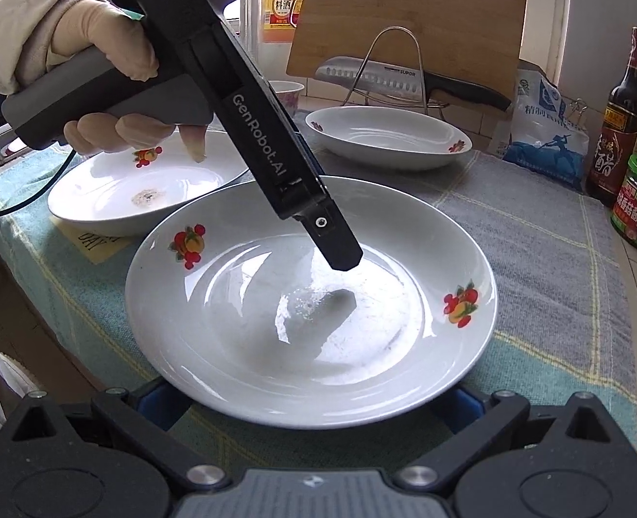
Of the surface at (x=93, y=68) and the surface at (x=136, y=177), the camera is closer to the surface at (x=93, y=68).
The nearer to the camera, of the surface at (x=199, y=188) and the surface at (x=265, y=300), is the surface at (x=265, y=300).
The picture puts the surface at (x=583, y=263) at a depth of 24 centimeters.
The Euclidean distance from the surface at (x=136, y=177) to the surface at (x=265, y=300) measures 23 centimeters.
Comparing how far the surface at (x=576, y=210) and the surface at (x=379, y=1) are from the camera, the nearer is the surface at (x=576, y=210).
